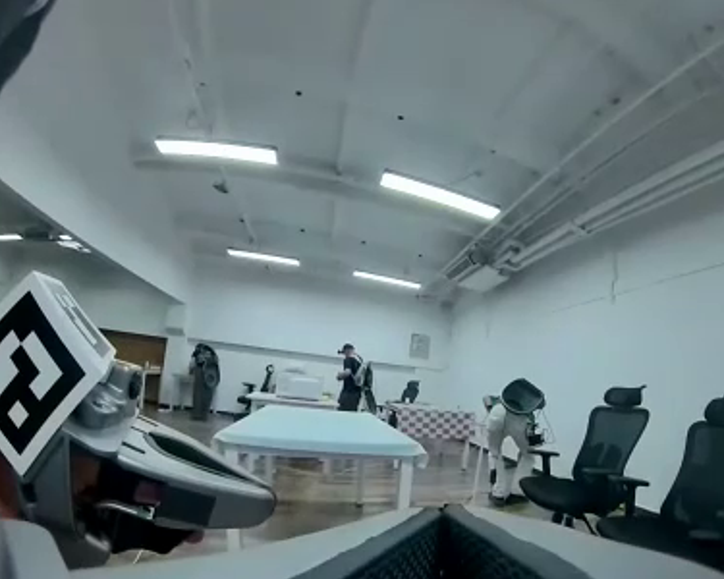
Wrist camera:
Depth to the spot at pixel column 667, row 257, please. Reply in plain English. It's about 1.79 m away.
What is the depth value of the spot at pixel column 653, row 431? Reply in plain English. I'd say 1.44 m.
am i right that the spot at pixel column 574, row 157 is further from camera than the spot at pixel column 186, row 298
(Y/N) N
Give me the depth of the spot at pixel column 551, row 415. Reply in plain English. Looks like 2.74 m.
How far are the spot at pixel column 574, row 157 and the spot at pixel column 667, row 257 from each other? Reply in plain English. Roughly 1.44 m.
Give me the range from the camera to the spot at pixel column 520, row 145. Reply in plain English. Approximately 2.86 m.
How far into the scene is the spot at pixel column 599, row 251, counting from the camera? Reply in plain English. 2.68 m or so.
